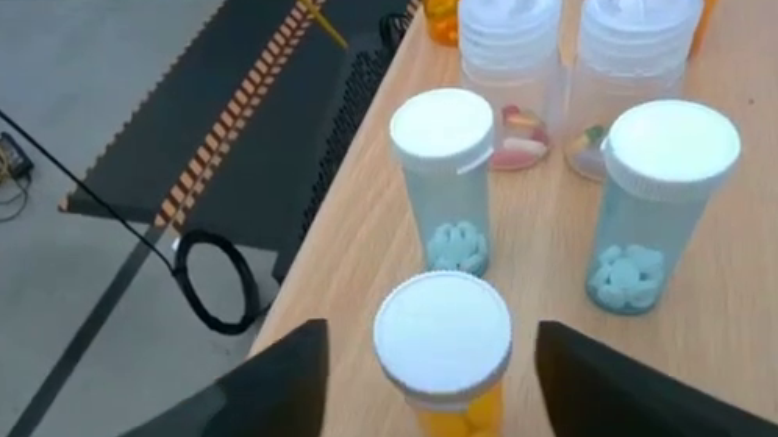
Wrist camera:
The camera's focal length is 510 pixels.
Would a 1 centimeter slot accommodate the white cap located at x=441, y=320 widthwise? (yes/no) No.
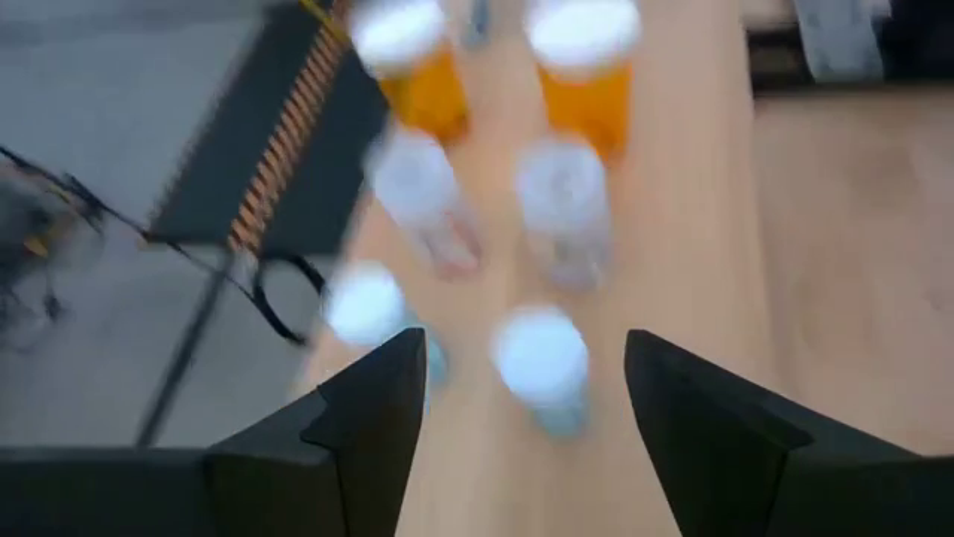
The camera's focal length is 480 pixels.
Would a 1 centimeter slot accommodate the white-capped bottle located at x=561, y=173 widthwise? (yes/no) No.
